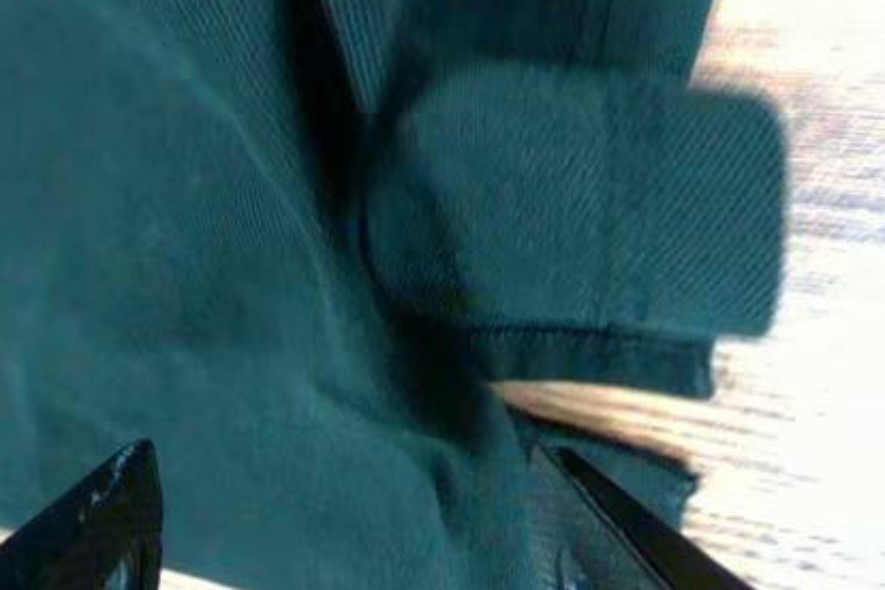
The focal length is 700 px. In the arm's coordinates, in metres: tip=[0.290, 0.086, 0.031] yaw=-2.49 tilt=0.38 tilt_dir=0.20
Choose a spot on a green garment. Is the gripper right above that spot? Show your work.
Green garment: at (208, 152)
Going straight down, the gripper lands at: (436, 347)
Gap right in the picture ≈ -0.048 m
Gap up in the picture ≈ 0.035 m
Picture right, in the arm's axes = (cos(yaw), sin(yaw)) = (cos(-2.49), sin(-2.49)) = (-0.795, -0.606)
Picture up, in the arm's axes = (-sin(yaw), cos(yaw)) = (0.606, -0.795)
Move = gap right * picture right + gap up * picture up = -0.048 * (-0.795, -0.606) + 0.035 * (0.606, -0.795) = (0.059, 0.001) m
Goal = tip + move = (0.290, 0.086) + (0.059, 0.001) = (0.349, 0.087) m
Length of the move = sqrt(0.059^2 + 0.001^2) = 0.059 m
Lined up (within 0.02 m)? 0.059 >= 0.02, so no
